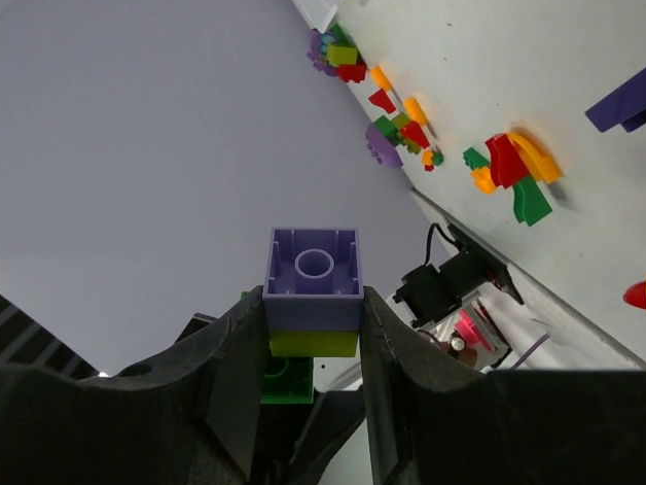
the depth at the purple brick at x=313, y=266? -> 5.7 in.
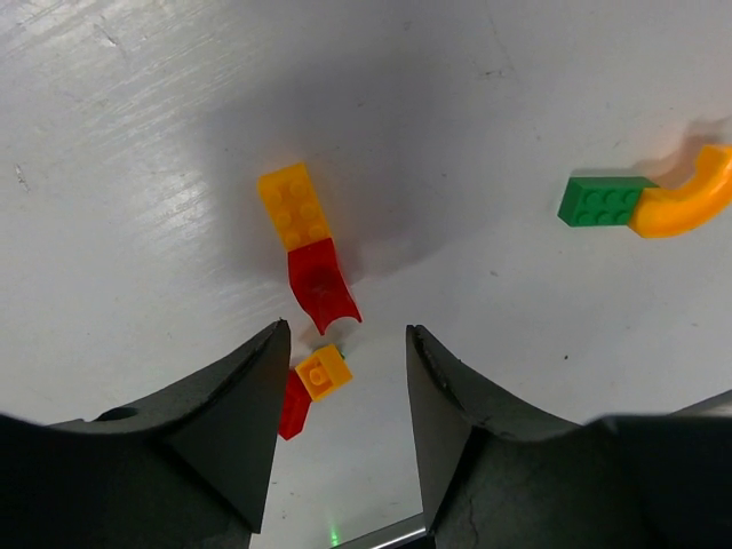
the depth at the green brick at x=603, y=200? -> 6.3 in.
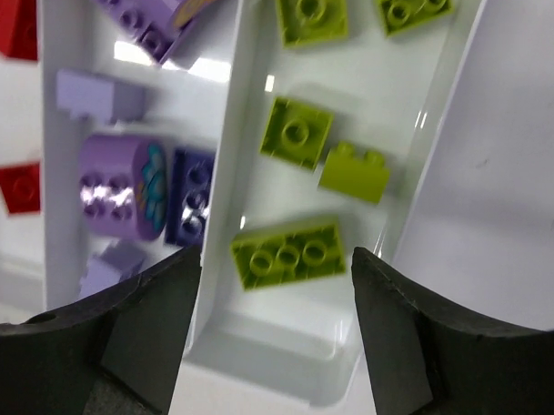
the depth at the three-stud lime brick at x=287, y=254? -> 8.2 in.
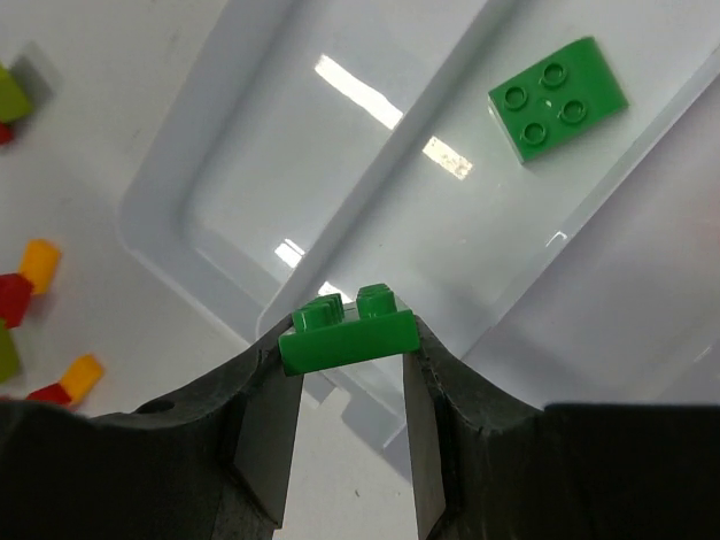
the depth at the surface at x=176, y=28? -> 9.6 in.
